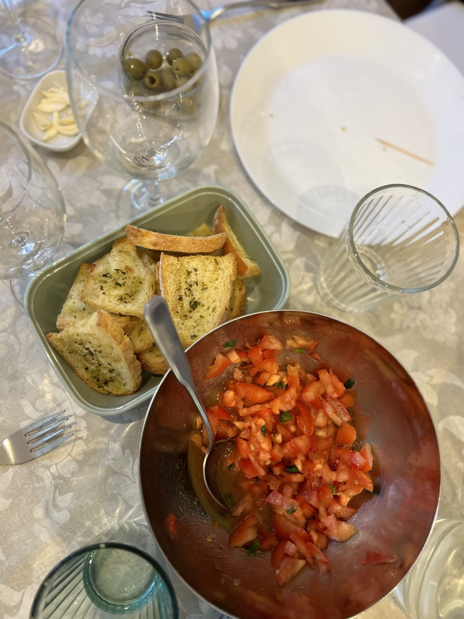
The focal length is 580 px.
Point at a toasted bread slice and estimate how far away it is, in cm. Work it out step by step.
Pixel: (175, 241)
Endpoints: (128, 237), (221, 246)
Size in pixels = √((221 − 128)² + (246 − 237)²) = 93 px
True size ≈ 7.7 cm
Depth = focal length × true size ÷ size in pixels = 580 × 7.7 ÷ 93 = 48.0 cm
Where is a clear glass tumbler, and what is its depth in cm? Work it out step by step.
Pixel: (389, 250)
Endpoints: (322, 297), (446, 210)
Size in pixels = √((446 − 322)² + (297 − 210)²) = 151 px
True size ≈ 13.7 cm
Depth = focal length × true size ÷ size in pixels = 580 × 13.7 ÷ 151 = 52.6 cm
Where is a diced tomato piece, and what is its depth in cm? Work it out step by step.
Pixel: (243, 532)
Endpoints: (230, 547), (257, 515)
Size in pixels = √((257 − 230)² + (547 − 515)²) = 42 px
True size ≈ 3.1 cm
Depth = focal length × true size ÷ size in pixels = 580 × 3.1 ÷ 42 = 42.8 cm
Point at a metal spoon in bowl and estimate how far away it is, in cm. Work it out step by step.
Pixel: (184, 377)
Endpoints: (153, 298), (227, 509)
Size in pixels = √((227 − 153)² + (509 − 298)²) = 224 px
True size ≈ 14.8 cm
Depth = focal length × true size ÷ size in pixels = 580 × 14.8 ÷ 224 = 38.3 cm
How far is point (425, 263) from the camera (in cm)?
52.0
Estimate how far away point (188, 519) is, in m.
0.422
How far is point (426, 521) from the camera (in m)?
0.416
